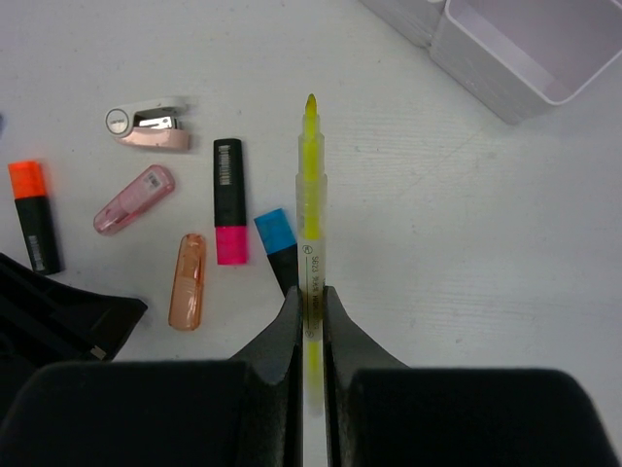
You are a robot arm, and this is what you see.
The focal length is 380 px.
(1) What's the front-to-back distance from the yellow pen at 311,195 to the white tray at 476,78, relative to the camera in mm? Tell me briefly.
Solution: by 150 millimetres
(2) What's the front-to-back distance from the surface at 307,255 to the surface at 479,33, relative to the camera in mm? Tell me briefly.
Solution: by 159 millimetres
(3) What's the front-to-back distance from the surface at 335,343 to the surface at 307,22, relative to the camera in mm? Tell me briefly.
Solution: by 220 millimetres
(4) So how far away from us is the surface at 377,161 in this picture in mm? Tell me briefly.
Solution: Roughly 311 millimetres.
(5) From the viewpoint of this shot, is the surface at 220,225 under 600 millimetres away? Yes or no?
Solution: Yes
(6) What distance separates the surface at 197,211 from the camera in mm? Answer in a sentence.
Solution: It's roughly 335 millimetres from the lens.
(7) In the actual world, the white tray at 476,78 is how far from the yellow pen at 311,195 in mm? Tell me briefly.
Solution: Estimated: 213 millimetres.
